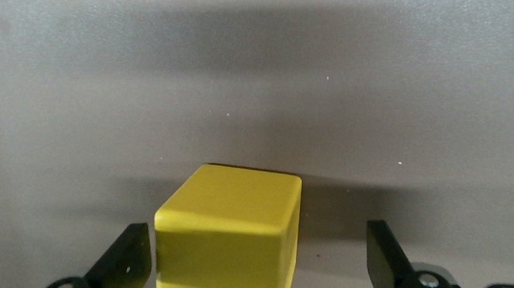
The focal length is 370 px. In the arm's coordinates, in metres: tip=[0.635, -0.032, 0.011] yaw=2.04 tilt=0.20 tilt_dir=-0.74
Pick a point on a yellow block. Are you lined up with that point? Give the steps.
Yellow block: pixel (226, 229)
Where the gripper would land: (258, 229)
Gap right in the image ≈ -0.006 m
Gap up in the image ≈ 0.015 m
Image right, in the arm's axes = (cos(yaw), sin(yaw)) = (cos(2.04), sin(2.04)) = (-0.452, 0.892)
Image up, in the arm's axes = (-sin(yaw), cos(yaw)) = (-0.892, -0.452)
Move = gap right * image right + gap up * image up = -0.006 * (-0.452, 0.892) + 0.015 * (-0.892, -0.452) = (-0.011, -0.012) m
Goal = tip + move = (0.635, -0.032) + (-0.011, -0.012) = (0.624, -0.044) m
Distance to move = sqrt((-0.011)^2 + (-0.012)^2) = 0.016 m
Lined up (within 0.02 m)? 0.016 < 0.02, so yes
